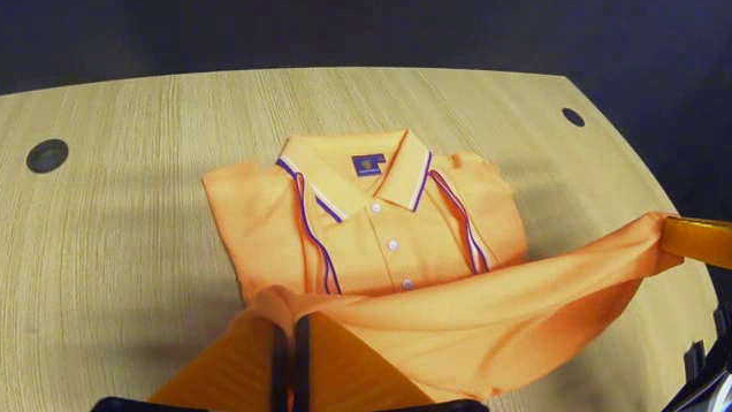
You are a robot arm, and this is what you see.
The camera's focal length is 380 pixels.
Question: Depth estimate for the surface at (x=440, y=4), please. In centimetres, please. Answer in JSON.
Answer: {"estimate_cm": 42.8}

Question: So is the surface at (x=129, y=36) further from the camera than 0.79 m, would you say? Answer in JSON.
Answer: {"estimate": false}

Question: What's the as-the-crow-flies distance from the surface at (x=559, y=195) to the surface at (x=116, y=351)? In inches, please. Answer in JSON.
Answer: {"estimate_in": 21.1}

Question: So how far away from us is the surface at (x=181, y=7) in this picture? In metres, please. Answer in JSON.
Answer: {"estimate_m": 0.314}

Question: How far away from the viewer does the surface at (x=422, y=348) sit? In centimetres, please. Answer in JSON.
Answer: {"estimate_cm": 23.0}

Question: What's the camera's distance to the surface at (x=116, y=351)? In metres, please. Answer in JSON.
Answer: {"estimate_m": 0.222}

